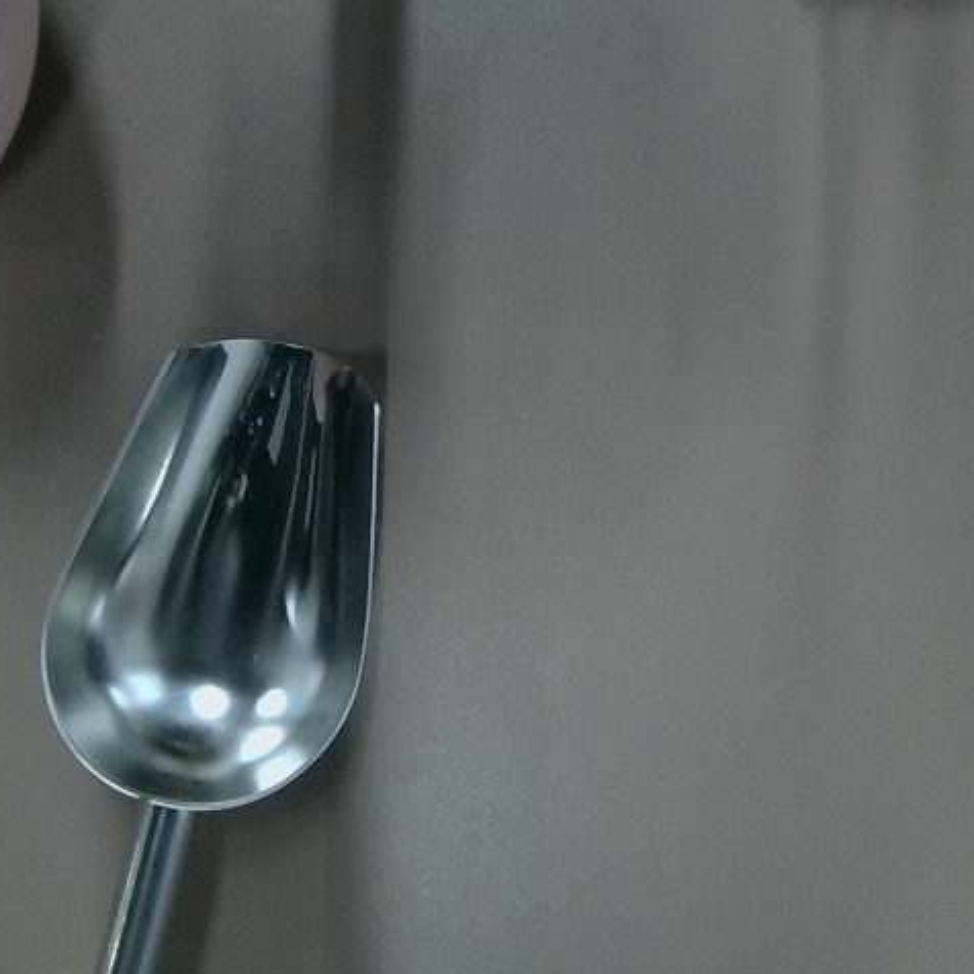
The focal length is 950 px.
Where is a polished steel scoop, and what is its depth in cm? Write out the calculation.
Pixel: (209, 594)
Edge pixels: (53, 595), (343, 724)
Apparent size = √((343 - 53)² + (724 - 595)²) = 317 px
Real size ≈ 9.9 cm
Depth = focal length × real size / apparent size = 950 × 9.9 / 317 = 29.7 cm
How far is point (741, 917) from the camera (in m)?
0.336
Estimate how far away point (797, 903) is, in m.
0.335
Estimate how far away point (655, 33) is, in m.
0.313
